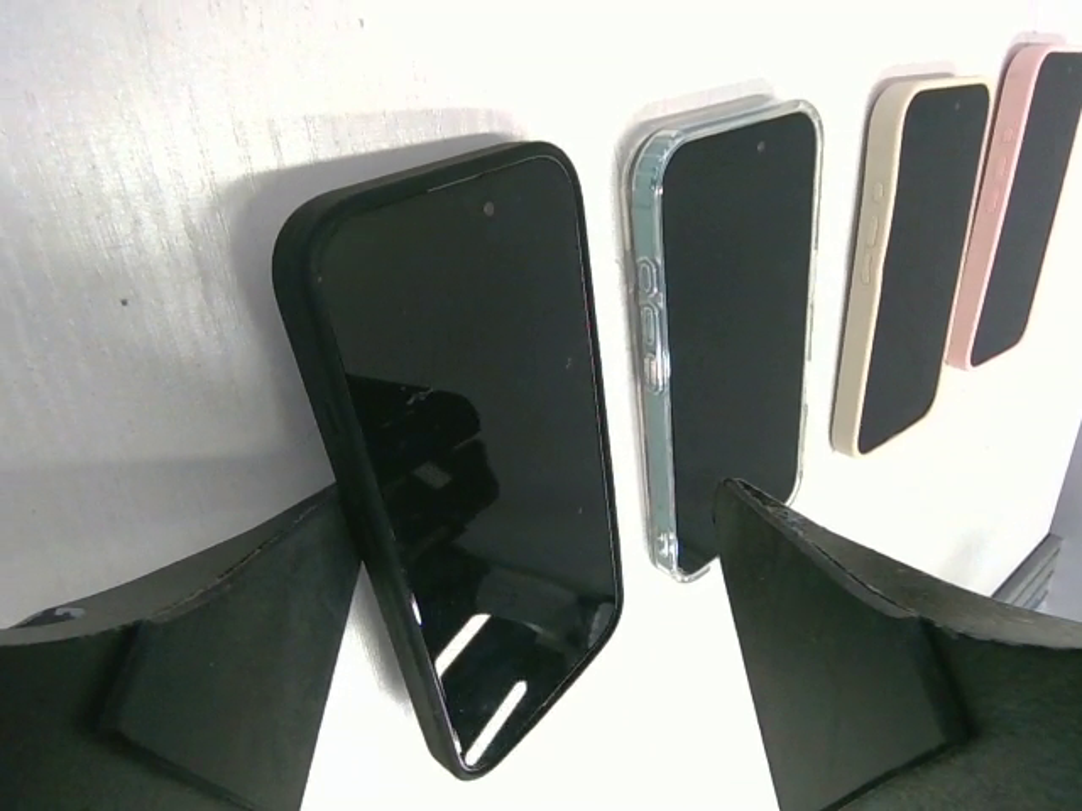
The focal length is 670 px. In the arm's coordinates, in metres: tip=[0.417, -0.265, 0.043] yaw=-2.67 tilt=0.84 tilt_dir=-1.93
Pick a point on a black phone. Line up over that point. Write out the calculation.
Black phone: at (465, 457)
Going straight down, the gripper lands at: (506, 474)
Error right in the image ≈ -0.011 m
Error up in the image ≈ 0.008 m
Image right, in the arm's axes = (cos(yaw), sin(yaw)) = (cos(-2.67), sin(-2.67)) = (-0.891, -0.454)
Image up, in the arm's axes = (-sin(yaw), cos(yaw)) = (0.454, -0.891)
Move = error right · image right + error up · image up = -0.011 · (-0.891, -0.454) + 0.008 · (0.454, -0.891) = (0.013, -0.002) m
New position = tip + move = (0.417, -0.265) + (0.013, -0.002) = (0.430, -0.267) m
Length of the move = √(0.013² + (-0.002)²) = 0.013 m
Already lined up (within 0.02 m)? 0.013 < 0.02, so yes
